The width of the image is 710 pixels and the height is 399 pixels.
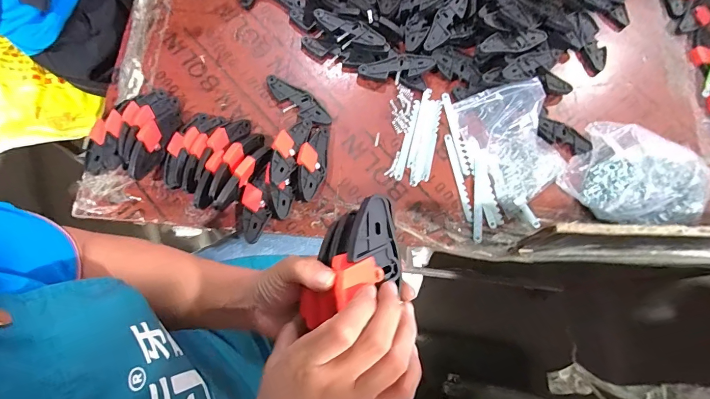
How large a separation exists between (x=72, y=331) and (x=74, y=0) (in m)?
0.77

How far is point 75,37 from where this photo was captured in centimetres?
72.1

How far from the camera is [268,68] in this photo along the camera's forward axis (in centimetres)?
64.9

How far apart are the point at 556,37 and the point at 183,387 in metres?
0.78

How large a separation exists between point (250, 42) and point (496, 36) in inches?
16.91

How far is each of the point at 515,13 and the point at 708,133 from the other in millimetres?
395

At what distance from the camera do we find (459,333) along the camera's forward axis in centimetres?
132.7

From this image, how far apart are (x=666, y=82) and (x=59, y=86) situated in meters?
1.26

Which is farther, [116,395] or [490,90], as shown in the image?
[490,90]

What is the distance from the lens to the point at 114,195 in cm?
53.9

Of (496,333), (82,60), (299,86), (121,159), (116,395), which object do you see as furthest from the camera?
(496,333)

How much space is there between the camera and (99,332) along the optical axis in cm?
22.1

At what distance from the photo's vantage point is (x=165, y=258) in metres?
0.35

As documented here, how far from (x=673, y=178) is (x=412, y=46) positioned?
0.44 metres

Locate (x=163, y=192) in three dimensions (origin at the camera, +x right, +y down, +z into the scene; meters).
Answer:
(-0.296, -0.011, 0.550)

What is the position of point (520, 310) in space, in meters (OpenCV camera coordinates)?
(0.574, 0.389, 1.309)

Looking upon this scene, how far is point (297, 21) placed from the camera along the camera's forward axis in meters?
0.68

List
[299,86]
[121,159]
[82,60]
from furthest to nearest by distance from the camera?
1. [82,60]
2. [299,86]
3. [121,159]

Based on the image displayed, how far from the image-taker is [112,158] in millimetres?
537

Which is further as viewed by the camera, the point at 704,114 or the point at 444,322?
the point at 444,322

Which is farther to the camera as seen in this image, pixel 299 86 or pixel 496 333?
pixel 496 333

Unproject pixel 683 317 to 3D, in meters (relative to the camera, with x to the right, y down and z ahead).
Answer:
(1.291, 0.471, 1.522)

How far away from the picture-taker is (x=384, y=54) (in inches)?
25.84
